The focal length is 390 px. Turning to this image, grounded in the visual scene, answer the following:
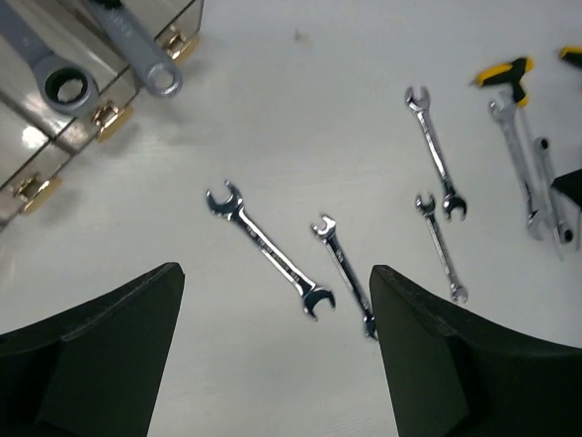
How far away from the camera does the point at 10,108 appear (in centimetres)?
31.3

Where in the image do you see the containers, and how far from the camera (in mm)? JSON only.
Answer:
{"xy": [38, 132], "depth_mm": 319}

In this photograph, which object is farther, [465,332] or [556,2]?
[556,2]

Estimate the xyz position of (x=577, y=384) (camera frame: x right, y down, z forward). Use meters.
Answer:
(0.035, 0.020, 0.046)

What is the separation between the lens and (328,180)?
1.287 feet

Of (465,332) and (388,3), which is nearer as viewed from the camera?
(465,332)

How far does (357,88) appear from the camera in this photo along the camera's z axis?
15.81 inches

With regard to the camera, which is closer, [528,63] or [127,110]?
[127,110]

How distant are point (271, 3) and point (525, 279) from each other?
0.423 m

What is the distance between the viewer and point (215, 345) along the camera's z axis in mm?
360

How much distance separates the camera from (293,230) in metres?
0.382

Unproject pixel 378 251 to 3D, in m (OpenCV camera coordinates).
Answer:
(0.093, 0.035, 0.408)

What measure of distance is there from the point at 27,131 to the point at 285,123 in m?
0.222

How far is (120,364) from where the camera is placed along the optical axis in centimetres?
9.5

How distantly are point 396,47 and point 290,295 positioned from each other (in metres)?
0.284

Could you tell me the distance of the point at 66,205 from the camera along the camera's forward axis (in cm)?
32.6

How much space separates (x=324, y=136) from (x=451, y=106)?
15.7cm

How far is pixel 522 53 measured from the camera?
1.514 ft
